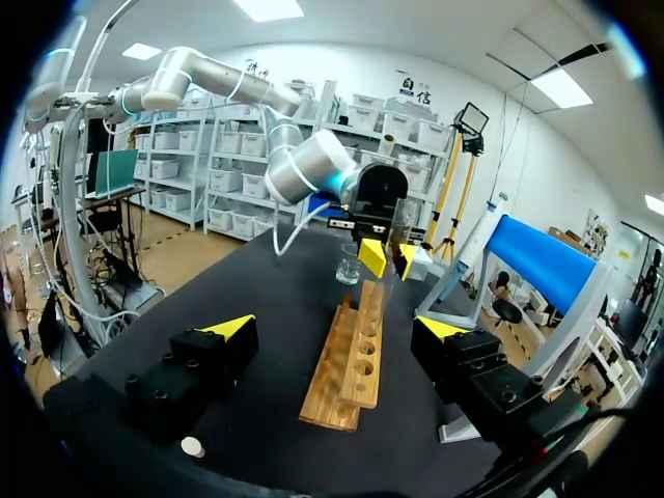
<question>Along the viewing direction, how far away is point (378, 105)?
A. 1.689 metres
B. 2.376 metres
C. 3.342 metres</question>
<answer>A. 1.689 metres</answer>
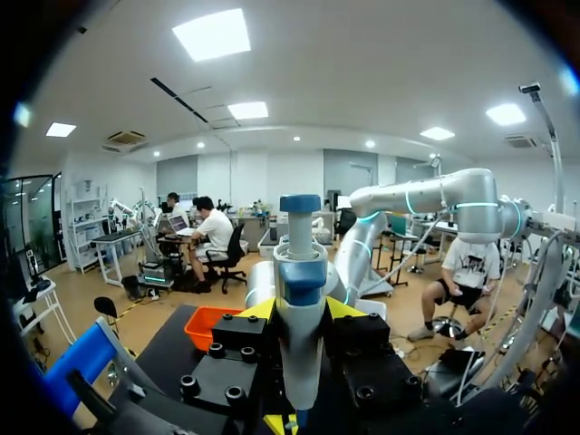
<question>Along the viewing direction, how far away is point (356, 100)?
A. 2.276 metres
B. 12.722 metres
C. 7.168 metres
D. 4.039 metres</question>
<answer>A. 2.276 metres</answer>
